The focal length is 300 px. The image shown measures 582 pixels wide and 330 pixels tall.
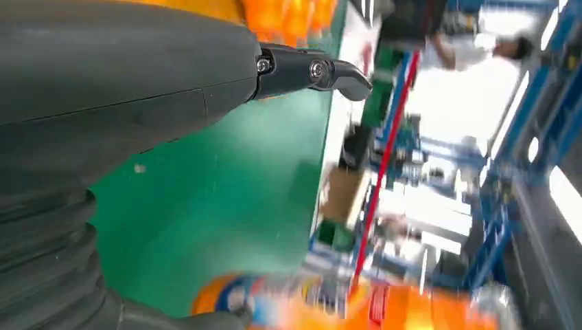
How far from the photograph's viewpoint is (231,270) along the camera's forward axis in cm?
59.9

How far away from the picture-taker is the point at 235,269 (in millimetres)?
613
